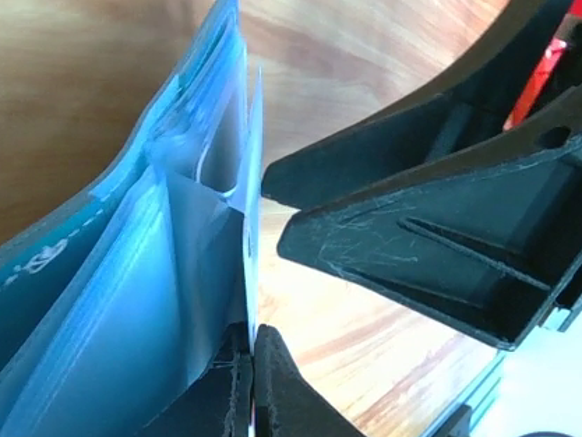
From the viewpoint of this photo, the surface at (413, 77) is 36.2 cm away.
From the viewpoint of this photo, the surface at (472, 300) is 19.4 cm away.
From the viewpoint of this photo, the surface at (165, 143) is 13.6 cm away.
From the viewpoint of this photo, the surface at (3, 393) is 11.4 cm away.
